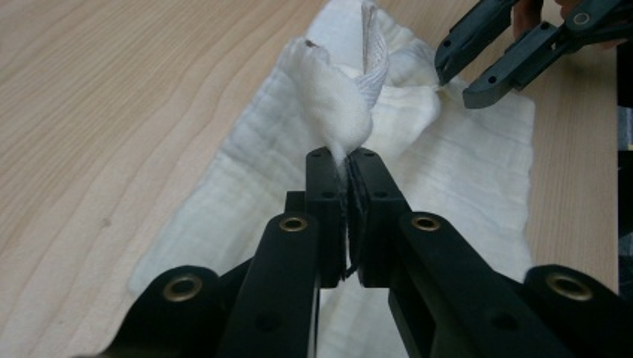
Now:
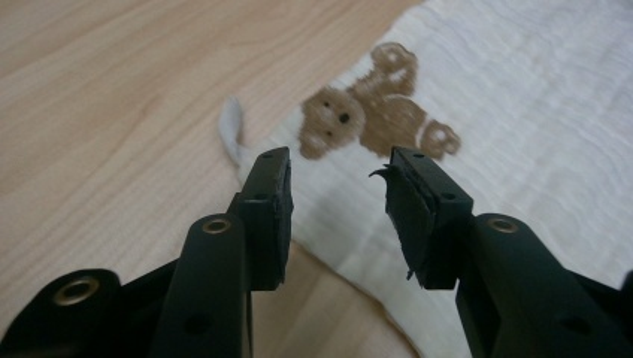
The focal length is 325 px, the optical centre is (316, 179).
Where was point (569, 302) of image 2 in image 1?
on the gripper
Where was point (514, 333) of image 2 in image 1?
on the gripper
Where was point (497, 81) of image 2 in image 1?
[172, 115]
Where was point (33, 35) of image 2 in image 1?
out of view
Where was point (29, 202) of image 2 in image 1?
out of view
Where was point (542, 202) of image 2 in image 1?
[206, 223]
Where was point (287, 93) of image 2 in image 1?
out of view
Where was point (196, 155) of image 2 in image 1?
out of view
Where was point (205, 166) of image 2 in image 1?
out of view
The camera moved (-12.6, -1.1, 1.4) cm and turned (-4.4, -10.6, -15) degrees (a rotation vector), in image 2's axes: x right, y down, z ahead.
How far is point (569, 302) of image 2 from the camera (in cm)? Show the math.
Same point in image 1: it moves with the camera, so can't triangulate
Depth: about 5.3 cm
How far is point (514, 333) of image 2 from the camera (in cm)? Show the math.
Same point in image 1: it moves with the camera, so can't triangulate
Depth: about 5.3 cm
